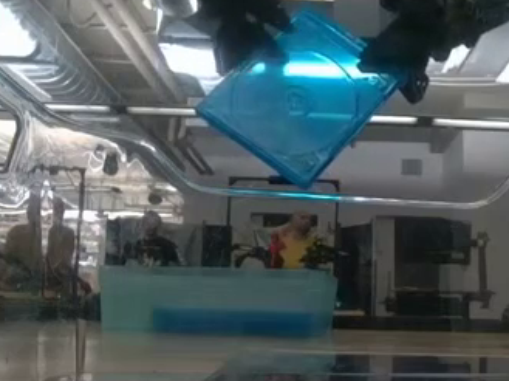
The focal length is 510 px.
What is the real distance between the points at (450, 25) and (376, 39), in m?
0.08
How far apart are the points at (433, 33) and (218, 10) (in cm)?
23.5
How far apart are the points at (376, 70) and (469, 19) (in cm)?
11.2
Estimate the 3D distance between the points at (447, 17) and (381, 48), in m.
0.07
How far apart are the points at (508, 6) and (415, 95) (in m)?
0.13
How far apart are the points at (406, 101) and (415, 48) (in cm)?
10.7
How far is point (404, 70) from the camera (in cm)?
54.5
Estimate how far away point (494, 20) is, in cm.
55.4
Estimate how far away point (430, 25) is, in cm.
49.8
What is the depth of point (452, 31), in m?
0.52
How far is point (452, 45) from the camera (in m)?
0.55
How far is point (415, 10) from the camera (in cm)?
50.6
